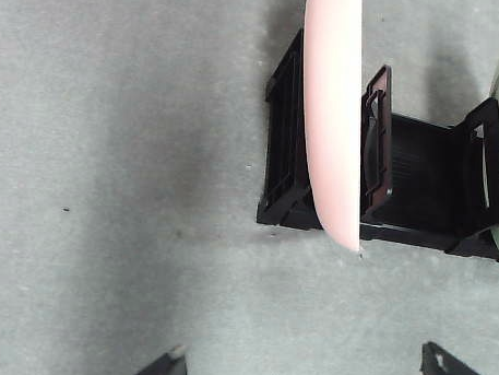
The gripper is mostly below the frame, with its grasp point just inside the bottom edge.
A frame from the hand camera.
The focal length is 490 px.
Input: How far do the arm's fingertips sit from the black rack at [434, 179]?
Output: roughly 35.0 cm
